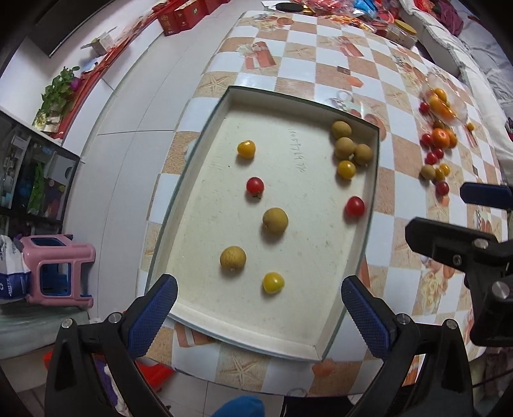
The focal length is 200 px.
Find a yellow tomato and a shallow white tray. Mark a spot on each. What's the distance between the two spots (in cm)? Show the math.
Yellow tomato: at (273, 281), depth ≈ 19.4 cm
Shallow white tray: at (211, 215), depth ≈ 22.6 cm
Gap in the image plane ≈ 9.8 cm
Depth gap = 22.6 - 19.4 = 3.2 cm
Straight-line distance = sqrt(gap in the image plane^2 + depth gap^2) = sqrt(9.8^2 + 3.2^2) = 10.3 cm
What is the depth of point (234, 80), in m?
0.26
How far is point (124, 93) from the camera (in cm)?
100.2
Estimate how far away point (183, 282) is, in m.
0.22
